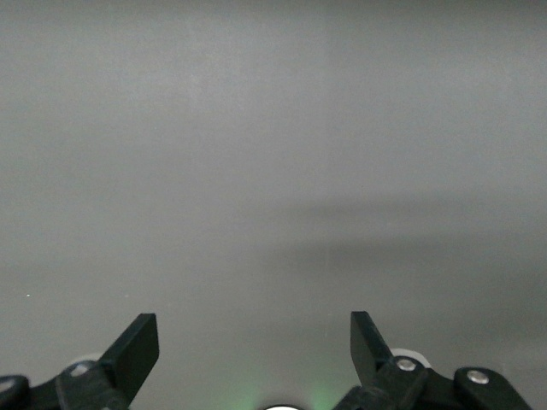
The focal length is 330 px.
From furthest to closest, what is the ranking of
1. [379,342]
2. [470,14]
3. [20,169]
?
[20,169], [470,14], [379,342]

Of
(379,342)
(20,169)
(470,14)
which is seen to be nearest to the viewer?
(379,342)

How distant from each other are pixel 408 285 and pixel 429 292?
0.141ft

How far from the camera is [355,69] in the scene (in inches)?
20.79

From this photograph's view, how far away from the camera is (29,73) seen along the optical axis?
53.4 cm

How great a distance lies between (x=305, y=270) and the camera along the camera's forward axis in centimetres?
61.7

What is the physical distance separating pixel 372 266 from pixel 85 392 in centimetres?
57.1

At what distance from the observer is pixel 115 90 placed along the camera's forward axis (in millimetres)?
540

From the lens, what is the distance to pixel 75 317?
2.121 ft

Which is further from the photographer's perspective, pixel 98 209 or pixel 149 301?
pixel 149 301

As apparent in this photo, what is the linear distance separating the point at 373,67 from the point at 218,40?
24.9 centimetres

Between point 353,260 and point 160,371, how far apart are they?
0.455 metres

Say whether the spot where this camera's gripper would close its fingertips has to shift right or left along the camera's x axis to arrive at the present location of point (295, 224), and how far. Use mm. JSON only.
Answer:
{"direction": "right", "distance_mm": 45}

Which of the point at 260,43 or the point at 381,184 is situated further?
the point at 381,184

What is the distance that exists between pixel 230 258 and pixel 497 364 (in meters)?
0.578

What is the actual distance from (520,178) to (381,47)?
331 mm

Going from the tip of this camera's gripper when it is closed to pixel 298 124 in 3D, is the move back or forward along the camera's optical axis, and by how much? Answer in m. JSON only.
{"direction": "forward", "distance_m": 0.386}

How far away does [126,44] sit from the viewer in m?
0.522

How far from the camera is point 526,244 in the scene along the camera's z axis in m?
0.600

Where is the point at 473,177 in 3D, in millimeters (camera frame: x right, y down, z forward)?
(342, -55, 569)

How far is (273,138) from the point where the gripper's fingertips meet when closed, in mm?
432

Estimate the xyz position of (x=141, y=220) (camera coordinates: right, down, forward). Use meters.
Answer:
(-0.243, 0.022, 0.596)

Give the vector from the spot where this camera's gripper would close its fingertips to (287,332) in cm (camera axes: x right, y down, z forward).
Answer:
(3.3, 18.2, 48.6)

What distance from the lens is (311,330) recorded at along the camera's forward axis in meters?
0.648

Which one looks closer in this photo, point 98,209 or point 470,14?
point 470,14

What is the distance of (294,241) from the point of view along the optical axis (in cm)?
60.2

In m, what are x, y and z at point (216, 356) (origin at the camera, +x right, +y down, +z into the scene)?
(-0.120, 0.299, 0.666)
